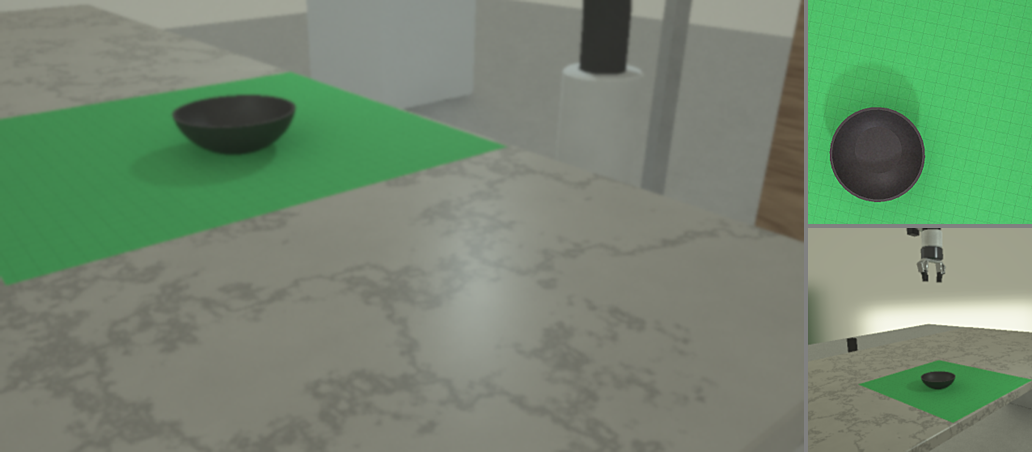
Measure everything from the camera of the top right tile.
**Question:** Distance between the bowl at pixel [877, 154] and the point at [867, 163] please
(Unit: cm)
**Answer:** Estimated: 1.6 cm.

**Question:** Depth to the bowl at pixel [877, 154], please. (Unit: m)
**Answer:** Maybe 0.458 m.

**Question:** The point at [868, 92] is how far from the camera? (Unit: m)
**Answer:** I'd estimate 0.455 m.

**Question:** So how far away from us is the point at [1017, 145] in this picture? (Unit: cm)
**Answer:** Estimated at 47.1 cm.

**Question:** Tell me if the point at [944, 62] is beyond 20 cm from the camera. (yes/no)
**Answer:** yes

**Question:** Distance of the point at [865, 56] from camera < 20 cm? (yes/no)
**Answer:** no

